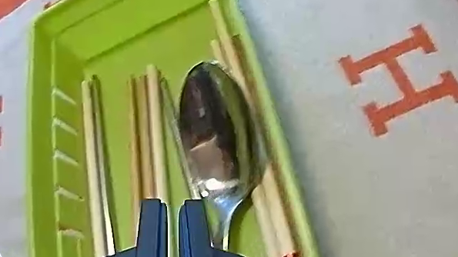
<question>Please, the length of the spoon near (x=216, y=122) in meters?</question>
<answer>Roughly 0.071 m</answer>
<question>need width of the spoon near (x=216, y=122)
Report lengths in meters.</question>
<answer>Roughly 0.030 m</answer>
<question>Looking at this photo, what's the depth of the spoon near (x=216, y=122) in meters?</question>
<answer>Roughly 0.199 m</answer>
